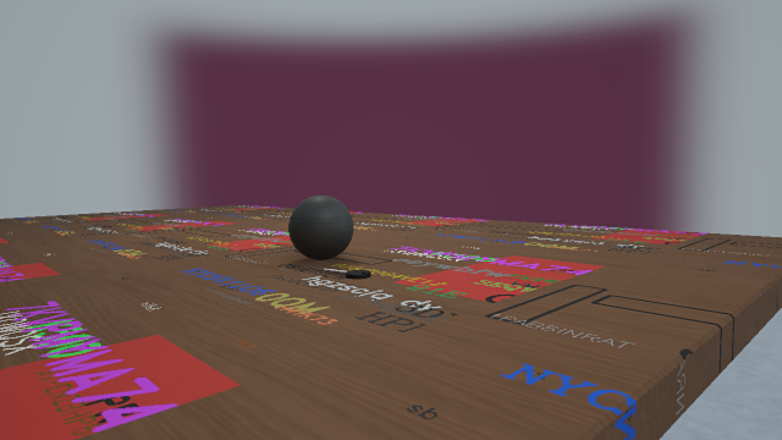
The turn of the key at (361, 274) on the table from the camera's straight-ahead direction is 45 degrees.
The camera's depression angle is 5 degrees.
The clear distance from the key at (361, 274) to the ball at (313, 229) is 4.1 centimetres.
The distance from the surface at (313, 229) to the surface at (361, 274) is 8.9 centimetres.
